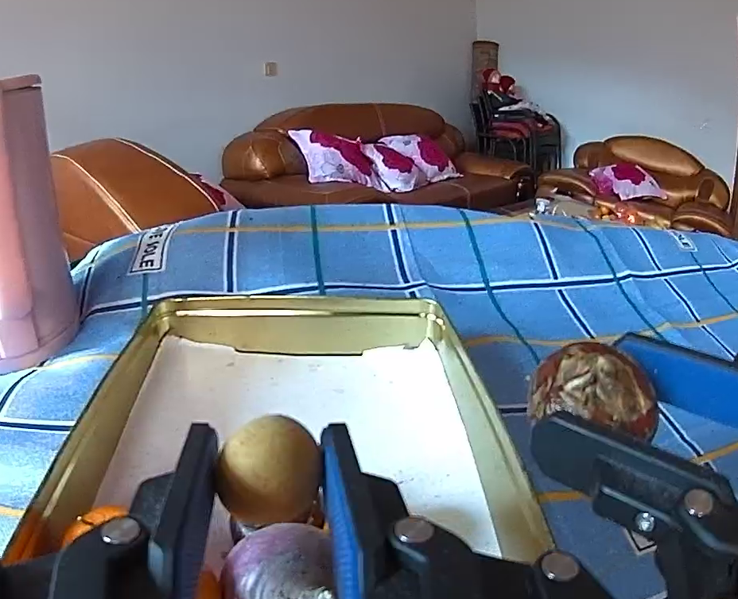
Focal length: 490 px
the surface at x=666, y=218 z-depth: 278 centimeters
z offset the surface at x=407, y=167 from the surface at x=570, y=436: 266 centimeters
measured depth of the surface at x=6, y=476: 20 centimeters
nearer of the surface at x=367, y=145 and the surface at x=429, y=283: the surface at x=429, y=283
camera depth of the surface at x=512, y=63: 407 centimeters
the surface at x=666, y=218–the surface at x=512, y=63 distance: 218 centimeters
